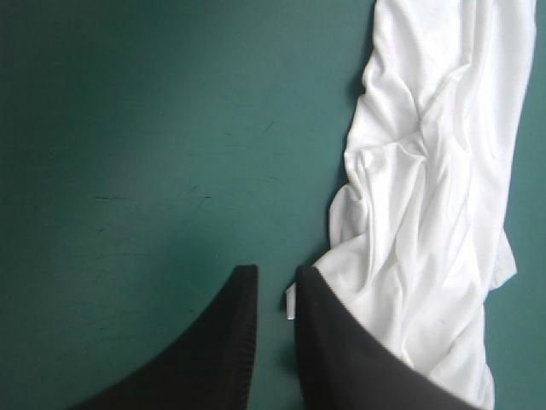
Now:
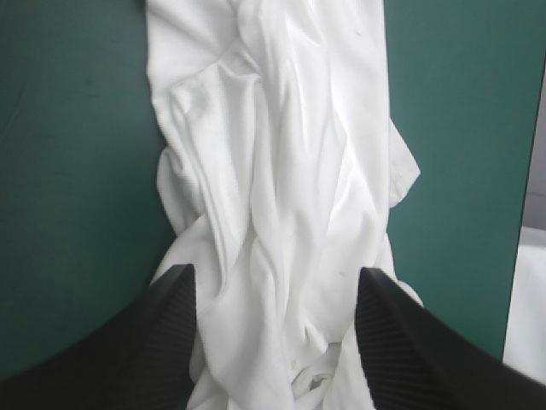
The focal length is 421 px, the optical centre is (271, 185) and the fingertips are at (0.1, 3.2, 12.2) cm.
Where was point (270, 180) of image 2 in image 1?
[416, 228]
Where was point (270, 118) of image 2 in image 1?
[425, 188]
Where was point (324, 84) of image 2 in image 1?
[467, 179]
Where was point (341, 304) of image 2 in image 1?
[435, 344]
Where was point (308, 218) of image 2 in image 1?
[437, 263]
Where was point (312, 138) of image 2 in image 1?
[453, 210]
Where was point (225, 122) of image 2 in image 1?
[391, 181]
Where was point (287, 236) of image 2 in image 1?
[418, 270]
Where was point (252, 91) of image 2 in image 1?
[418, 167]
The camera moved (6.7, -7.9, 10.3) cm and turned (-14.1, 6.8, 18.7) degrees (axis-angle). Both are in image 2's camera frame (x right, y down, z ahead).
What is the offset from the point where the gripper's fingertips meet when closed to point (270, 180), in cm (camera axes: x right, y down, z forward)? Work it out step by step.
Same point in image 1: (416, 228)
Lens distortion: small
Without the rotation = (416, 228) rotated by (14.1, -6.8, -18.7) degrees = (354, 86)
Shift in y = 86 - 180 = -94 px
Pixels from centre = 86 - 185 = -99 px
Depth = (focal length * move down - pixels from centre * move ahead) / shift = (421 * (-7.9) - (-99) * 10.3) / (-94) = (-3325.9 - (-1019.7)) / (-94) = -2306.2 / (-94) = 24.5 cm
Right of the camera = (x - centre x) * depth / focal length = (270 - 271) * 24.5 / 421 = -0.1 cm
Down from the camera = (y - centre y) * depth / focal length = (180 - 185) * 24.5 / 421 = -0.3 cm
From the fingertips = (right, down, depth) - fingertips = (-0.1, -0.3, 24.5) - (0.1, 3.2, 12.2) = (-0.2, -3.5, 12.3) cm
Would the fingertips close on that exact spot? no
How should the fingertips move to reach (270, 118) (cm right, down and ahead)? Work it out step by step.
Same point in image 1: (425, 188)
Lens distortion: small
Without the rotation = (425, 188) rotated by (14.1, -6.8, -18.7) degrees = (352, 43)
Shift in x = 352 - 270 = 82 px
Pixels from centre = 352 - 271 = 81 px
Depth = (focal length * move right - pixels from centre * move ahead) / shift = (421 * 6.7 - 81 * 10.3) / 82 = (2820.7 - 834.3) / 82 = 1986.4 / 82 = 24.2 cm
Right of the camera = (x - centre x) * depth / focal length = (270 - 271) * 24.2 / 421 = -0.1 cm
Down from the camera = (y - centre y) * depth / focal length = (118 - 185) * 24.2 / 421 = -3.9 cm
From the fingertips = (right, down, depth) - fingertips = (-0.1, -3.9, 24.2) - (0.1, 3.2, 12.2) = (-0.2, -7.1, 12.0) cm
Would the fingertips close on that exact spot? no
